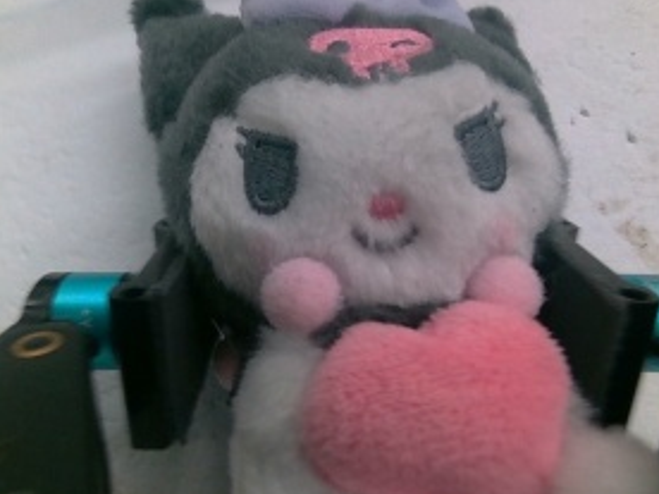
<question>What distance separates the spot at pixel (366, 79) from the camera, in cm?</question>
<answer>Roughly 7.1 centimetres.</answer>
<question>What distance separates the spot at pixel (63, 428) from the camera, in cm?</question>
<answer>Roughly 5.2 centimetres.</answer>
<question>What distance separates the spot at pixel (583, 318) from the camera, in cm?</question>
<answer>Roughly 7.9 centimetres.</answer>
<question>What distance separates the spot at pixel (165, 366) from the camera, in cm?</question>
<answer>Roughly 7.3 centimetres.</answer>
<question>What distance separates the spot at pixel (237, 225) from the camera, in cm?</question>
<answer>Roughly 6.7 centimetres.</answer>
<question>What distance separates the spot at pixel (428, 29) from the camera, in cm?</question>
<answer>Roughly 7.9 centimetres.</answer>
